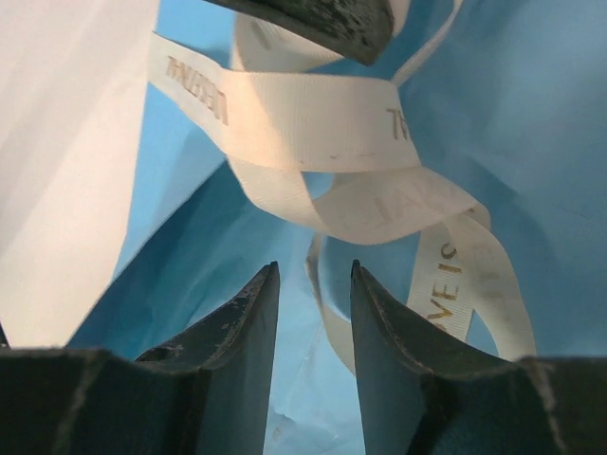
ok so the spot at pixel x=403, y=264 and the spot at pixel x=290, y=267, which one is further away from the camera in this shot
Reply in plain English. My answer is the spot at pixel x=290, y=267.
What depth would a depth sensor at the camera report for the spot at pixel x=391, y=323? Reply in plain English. The depth is 9.1 cm.
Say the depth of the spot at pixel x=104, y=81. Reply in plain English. Its depth is about 33.6 cm.
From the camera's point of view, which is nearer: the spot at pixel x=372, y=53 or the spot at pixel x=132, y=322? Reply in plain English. The spot at pixel x=372, y=53 is nearer.
